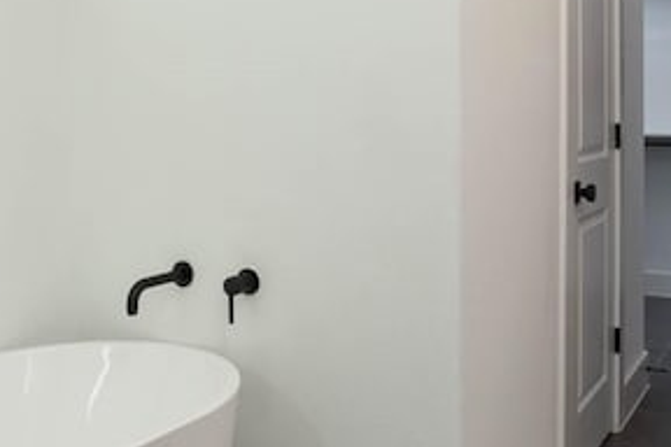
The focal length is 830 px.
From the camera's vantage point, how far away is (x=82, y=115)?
2.46 meters

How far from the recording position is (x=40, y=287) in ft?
8.17

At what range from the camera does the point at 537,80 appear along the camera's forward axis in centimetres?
227

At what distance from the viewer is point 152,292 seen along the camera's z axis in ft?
7.90

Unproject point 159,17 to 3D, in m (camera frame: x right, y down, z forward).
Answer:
(-0.48, -0.57, 2.28)

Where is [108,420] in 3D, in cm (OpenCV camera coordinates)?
(-56, 48, 220)

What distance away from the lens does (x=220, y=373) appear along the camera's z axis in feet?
6.79

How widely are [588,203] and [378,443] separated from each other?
1242 millimetres

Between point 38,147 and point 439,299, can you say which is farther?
point 38,147

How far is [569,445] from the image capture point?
266 centimetres

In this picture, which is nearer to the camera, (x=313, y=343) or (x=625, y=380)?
(x=313, y=343)

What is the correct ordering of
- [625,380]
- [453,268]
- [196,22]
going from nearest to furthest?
1. [453,268]
2. [196,22]
3. [625,380]

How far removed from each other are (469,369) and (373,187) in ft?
1.55

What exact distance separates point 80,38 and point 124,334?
866mm

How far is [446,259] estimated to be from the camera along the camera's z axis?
1.88 meters

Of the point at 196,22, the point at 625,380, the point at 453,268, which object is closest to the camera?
the point at 453,268

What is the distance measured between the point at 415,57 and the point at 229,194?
0.65 meters

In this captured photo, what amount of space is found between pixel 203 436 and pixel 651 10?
4.54 meters

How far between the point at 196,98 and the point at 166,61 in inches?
6.0

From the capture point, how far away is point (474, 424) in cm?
196

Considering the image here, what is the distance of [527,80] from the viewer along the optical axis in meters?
2.20

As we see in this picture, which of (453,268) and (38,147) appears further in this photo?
(38,147)

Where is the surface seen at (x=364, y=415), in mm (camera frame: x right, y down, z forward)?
(75, 452, 2044)
